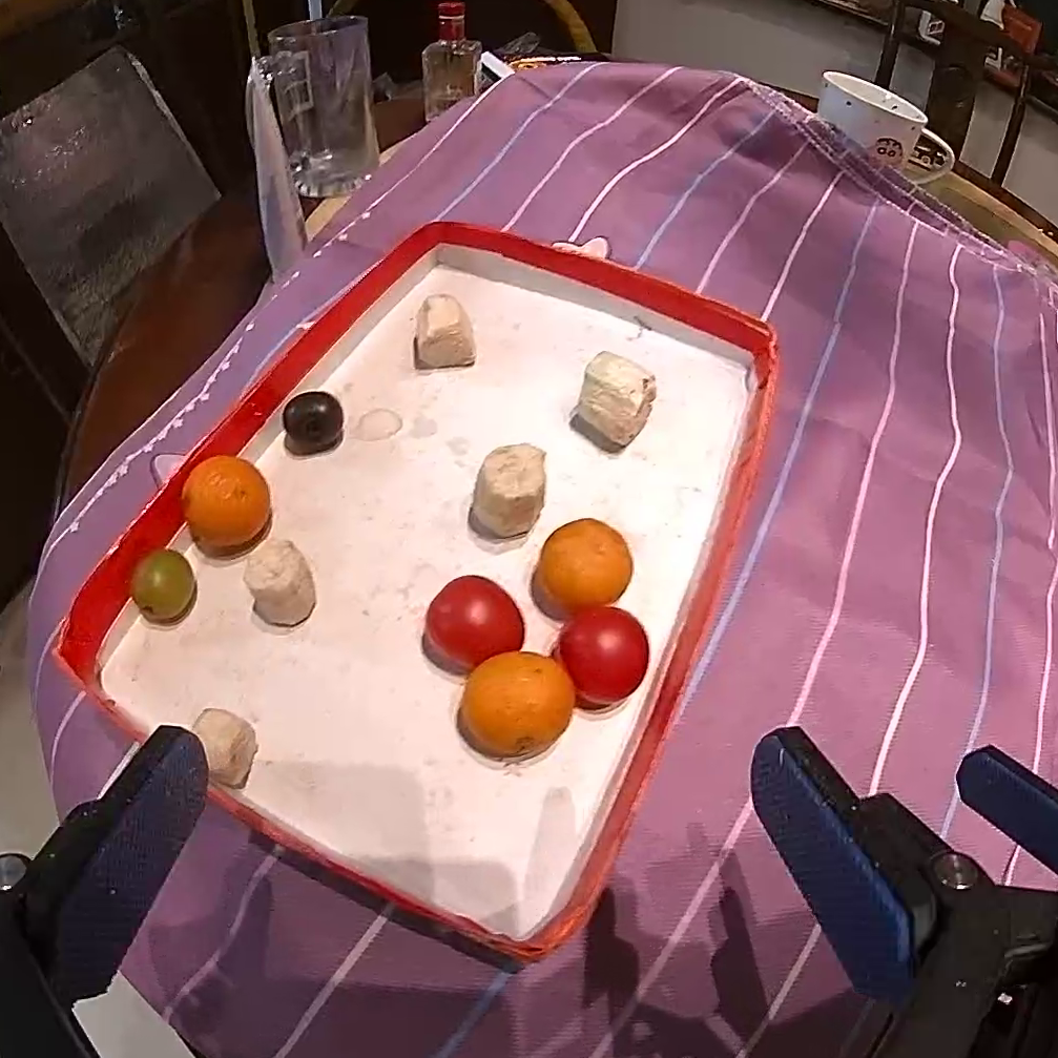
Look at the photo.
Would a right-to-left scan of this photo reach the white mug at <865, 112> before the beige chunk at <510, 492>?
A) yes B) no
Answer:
A
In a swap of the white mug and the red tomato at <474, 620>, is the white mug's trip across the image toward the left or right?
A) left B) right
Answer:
A
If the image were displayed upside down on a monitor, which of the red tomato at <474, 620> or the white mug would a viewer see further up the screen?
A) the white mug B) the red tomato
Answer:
B
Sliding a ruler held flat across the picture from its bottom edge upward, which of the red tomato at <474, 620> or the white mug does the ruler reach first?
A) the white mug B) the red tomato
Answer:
B
